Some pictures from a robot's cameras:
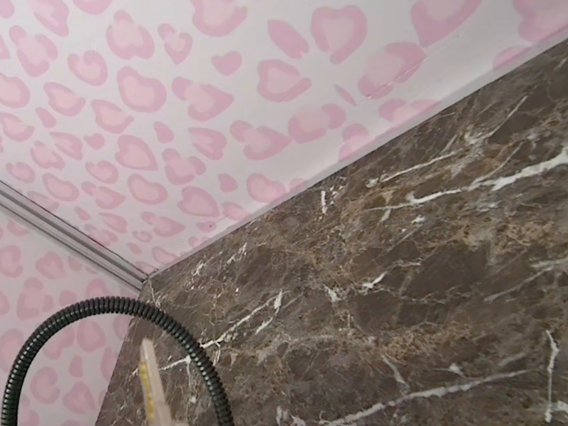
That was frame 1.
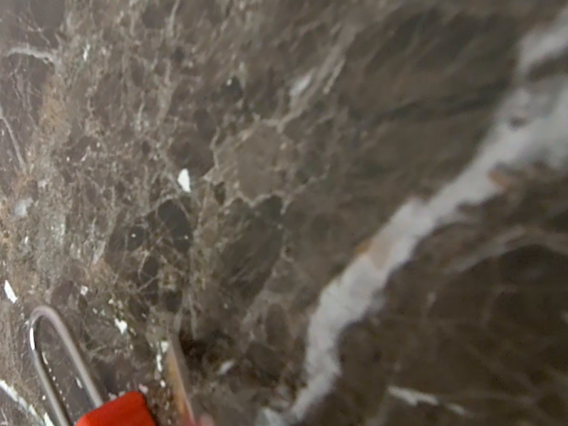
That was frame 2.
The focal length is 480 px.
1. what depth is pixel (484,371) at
Around 81 millimetres.
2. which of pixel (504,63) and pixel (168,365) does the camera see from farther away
Pixel (168,365).
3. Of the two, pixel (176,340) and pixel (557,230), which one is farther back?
Pixel (176,340).
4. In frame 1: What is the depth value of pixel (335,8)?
Around 524 millimetres.
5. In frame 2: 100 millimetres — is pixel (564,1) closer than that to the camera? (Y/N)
Y.
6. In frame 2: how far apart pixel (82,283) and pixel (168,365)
Around 44 millimetres.
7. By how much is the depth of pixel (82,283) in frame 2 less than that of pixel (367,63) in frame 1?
421 millimetres.
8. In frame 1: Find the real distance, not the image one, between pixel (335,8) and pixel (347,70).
Around 73 millimetres.
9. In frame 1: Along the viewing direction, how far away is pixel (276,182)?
Around 714 millimetres.
